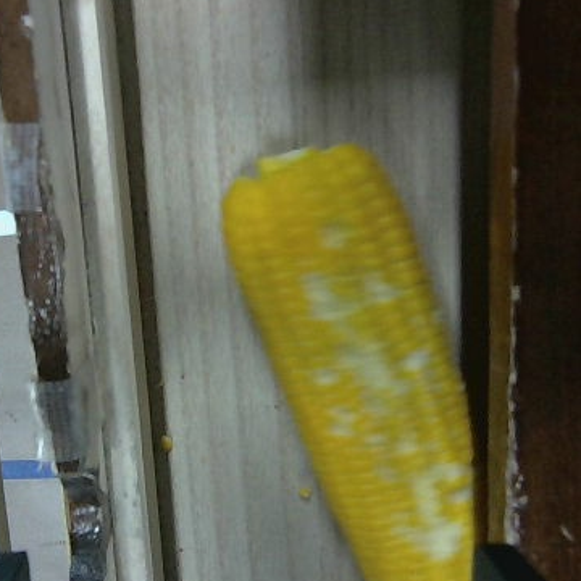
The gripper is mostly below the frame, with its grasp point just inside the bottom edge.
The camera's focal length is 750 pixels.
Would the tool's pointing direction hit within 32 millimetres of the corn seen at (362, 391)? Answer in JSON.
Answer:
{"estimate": false}
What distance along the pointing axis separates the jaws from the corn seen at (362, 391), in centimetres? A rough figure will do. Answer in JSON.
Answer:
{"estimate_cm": 5}
